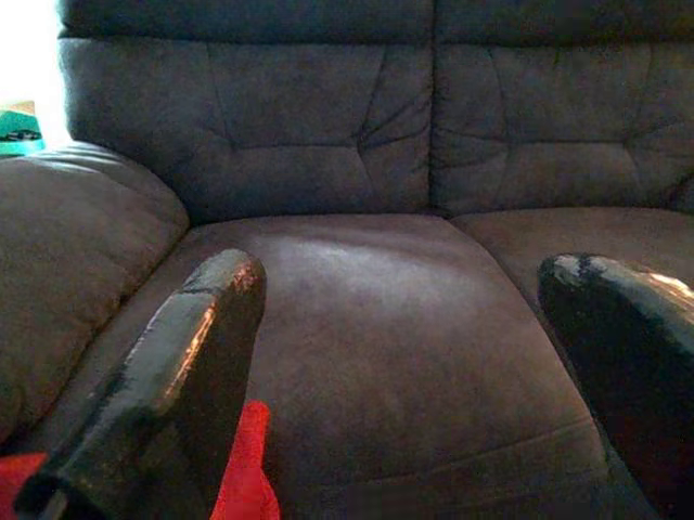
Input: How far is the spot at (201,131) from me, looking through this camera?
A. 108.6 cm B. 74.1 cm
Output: B.
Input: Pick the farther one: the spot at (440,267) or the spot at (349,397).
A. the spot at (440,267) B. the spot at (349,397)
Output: A.
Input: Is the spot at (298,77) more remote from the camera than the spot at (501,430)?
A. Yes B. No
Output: A.
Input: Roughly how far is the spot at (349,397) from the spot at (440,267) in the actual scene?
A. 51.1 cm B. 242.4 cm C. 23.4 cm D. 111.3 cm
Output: C.
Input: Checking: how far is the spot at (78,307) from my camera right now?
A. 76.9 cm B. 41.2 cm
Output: B.
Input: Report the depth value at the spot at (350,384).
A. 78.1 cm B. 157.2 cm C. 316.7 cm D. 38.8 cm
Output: D.
